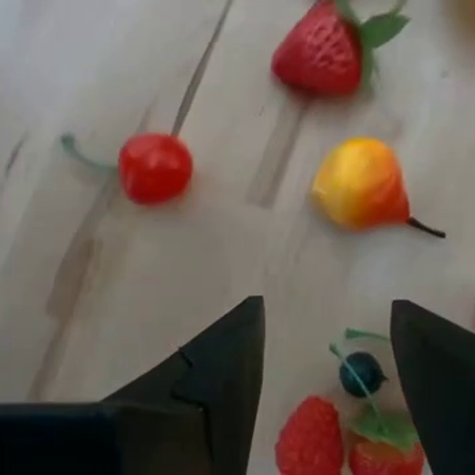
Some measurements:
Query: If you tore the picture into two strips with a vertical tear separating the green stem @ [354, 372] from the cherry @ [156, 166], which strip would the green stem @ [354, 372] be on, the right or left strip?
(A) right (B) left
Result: A
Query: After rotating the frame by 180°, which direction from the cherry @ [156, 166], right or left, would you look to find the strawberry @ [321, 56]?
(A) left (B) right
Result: A
